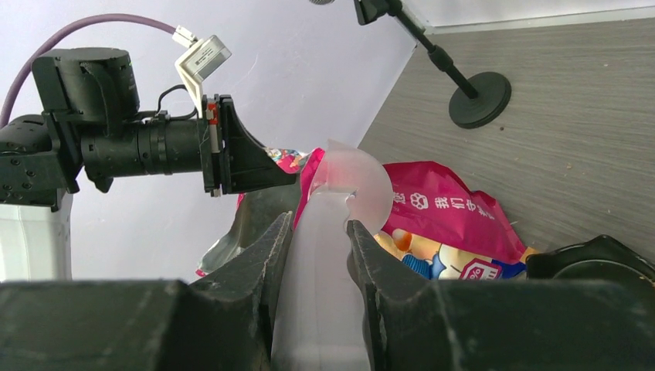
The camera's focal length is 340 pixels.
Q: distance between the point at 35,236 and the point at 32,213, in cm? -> Looks like 2.9 cm.
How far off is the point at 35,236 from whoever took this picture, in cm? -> Depth: 32.3 cm.
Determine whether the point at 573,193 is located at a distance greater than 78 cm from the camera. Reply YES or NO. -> NO
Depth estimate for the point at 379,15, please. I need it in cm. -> Estimated at 43.8 cm.
